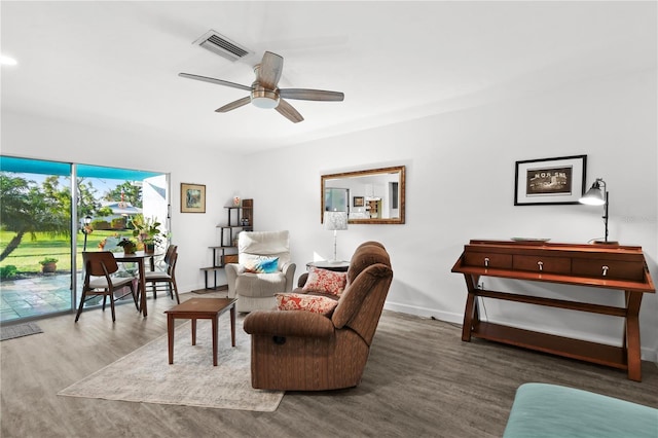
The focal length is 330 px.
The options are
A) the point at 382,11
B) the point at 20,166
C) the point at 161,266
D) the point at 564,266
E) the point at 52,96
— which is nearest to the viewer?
the point at 382,11

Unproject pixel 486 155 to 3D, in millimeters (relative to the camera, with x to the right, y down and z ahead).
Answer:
(1774, -711, 3746)

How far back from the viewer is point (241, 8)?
2.06 metres

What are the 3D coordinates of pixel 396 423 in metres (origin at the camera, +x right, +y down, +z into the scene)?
(0.42, 1.27, 2.07)

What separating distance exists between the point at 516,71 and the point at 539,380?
8.50 ft

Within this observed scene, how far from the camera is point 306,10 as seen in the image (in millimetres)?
2088

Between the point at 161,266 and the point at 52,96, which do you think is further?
the point at 161,266

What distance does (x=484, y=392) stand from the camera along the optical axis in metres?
2.43

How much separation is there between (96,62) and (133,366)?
253 centimetres

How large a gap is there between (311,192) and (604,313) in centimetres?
390

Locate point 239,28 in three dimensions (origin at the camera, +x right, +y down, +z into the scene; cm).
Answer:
(-61, -130, 226)

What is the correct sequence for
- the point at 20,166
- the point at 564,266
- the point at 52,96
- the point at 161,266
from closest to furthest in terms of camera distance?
the point at 564,266
the point at 52,96
the point at 20,166
the point at 161,266

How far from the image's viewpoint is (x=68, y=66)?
9.16 ft

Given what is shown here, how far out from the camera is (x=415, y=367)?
2814 mm

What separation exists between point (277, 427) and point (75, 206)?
417cm

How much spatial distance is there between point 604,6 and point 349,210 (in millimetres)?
3432

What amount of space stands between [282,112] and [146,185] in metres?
3.30

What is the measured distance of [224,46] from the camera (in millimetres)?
2457

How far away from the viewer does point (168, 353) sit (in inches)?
119

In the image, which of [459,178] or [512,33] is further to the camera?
[459,178]

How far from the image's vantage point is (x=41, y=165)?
4238 mm

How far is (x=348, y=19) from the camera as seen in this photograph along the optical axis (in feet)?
7.17

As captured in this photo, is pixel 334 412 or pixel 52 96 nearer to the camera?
pixel 334 412
